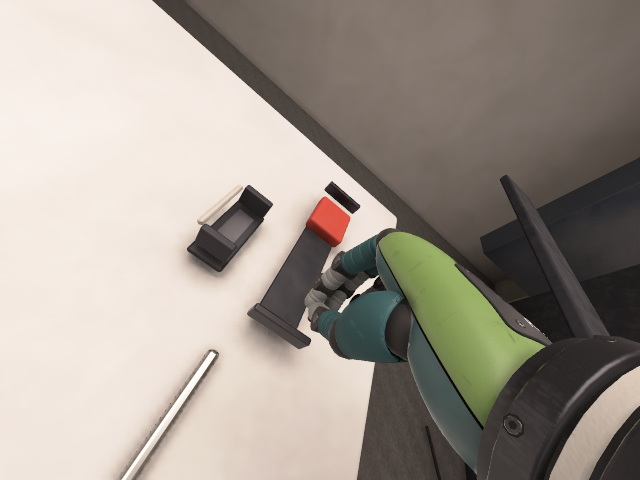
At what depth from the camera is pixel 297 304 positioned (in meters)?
0.35

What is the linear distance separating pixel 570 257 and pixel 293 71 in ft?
8.17

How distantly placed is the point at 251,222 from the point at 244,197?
0.04 metres

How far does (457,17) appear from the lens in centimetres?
163.4

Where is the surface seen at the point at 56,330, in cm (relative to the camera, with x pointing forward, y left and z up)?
(21.9, 23.3, -8.0)

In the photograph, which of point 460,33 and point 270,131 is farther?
point 460,33

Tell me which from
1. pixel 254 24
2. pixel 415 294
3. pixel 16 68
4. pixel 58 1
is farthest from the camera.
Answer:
pixel 254 24

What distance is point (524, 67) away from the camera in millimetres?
1683

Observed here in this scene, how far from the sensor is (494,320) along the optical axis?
0.244 feet

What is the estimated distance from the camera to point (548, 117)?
1806 mm

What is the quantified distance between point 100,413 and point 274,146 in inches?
19.21

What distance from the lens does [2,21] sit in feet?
1.09

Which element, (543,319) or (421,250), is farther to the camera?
(543,319)

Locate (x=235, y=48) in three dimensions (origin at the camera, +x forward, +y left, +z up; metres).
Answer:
(2.153, 0.734, 1.664)

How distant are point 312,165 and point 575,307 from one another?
802 millimetres

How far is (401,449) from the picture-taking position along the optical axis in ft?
3.79

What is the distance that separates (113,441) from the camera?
206 mm

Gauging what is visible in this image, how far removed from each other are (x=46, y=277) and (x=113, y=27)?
1.564 feet

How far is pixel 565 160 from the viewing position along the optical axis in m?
1.93

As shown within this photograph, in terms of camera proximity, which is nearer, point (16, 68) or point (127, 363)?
point (127, 363)

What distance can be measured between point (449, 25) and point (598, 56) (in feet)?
3.04

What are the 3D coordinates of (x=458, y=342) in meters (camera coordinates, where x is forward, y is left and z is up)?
(0.071, -0.039, -0.029)

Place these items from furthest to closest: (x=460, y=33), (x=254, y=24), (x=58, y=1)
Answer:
(x=254, y=24) > (x=460, y=33) > (x=58, y=1)
